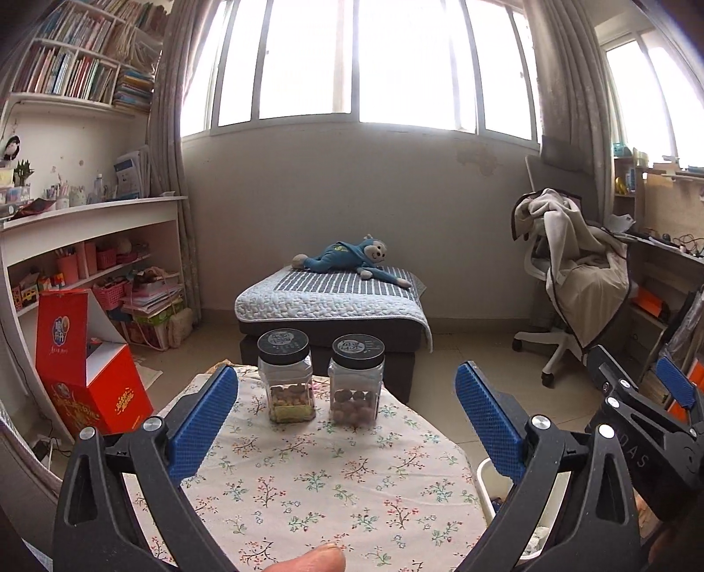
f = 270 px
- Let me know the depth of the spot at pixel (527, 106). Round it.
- roughly 101 cm
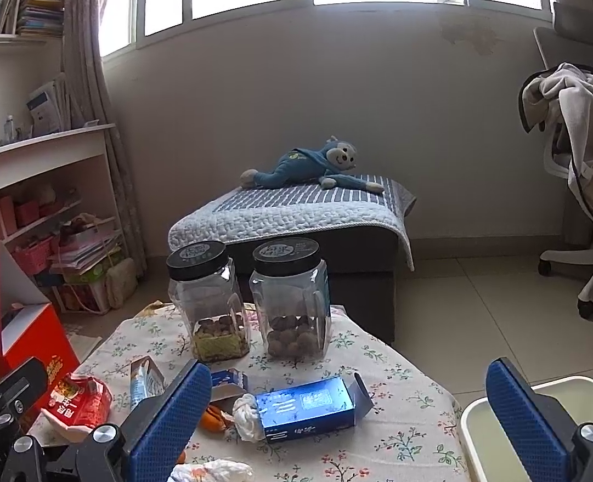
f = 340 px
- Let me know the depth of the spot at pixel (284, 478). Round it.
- roughly 29 cm
